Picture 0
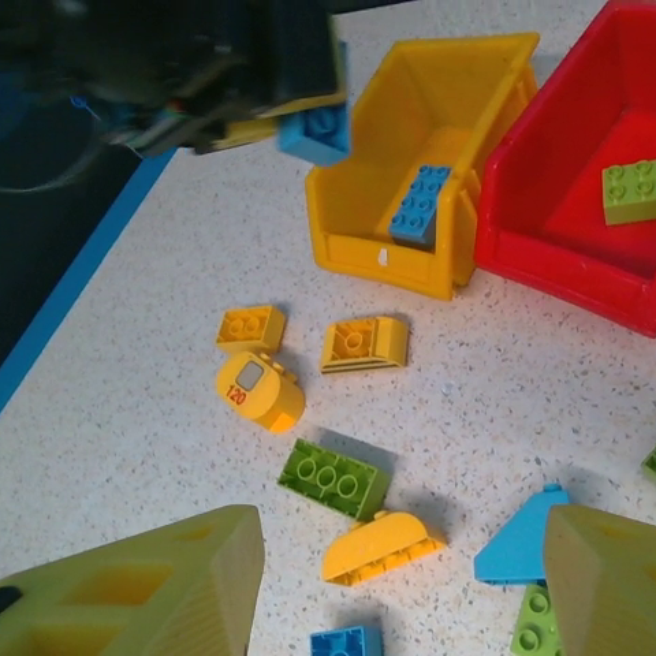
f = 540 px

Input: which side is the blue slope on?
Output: right
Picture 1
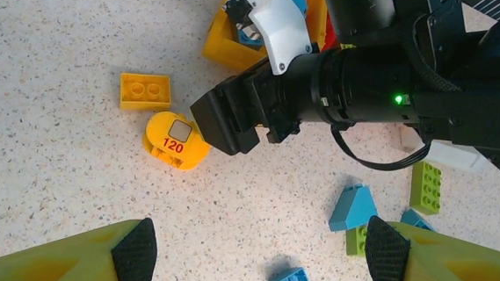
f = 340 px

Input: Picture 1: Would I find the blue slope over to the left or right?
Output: right
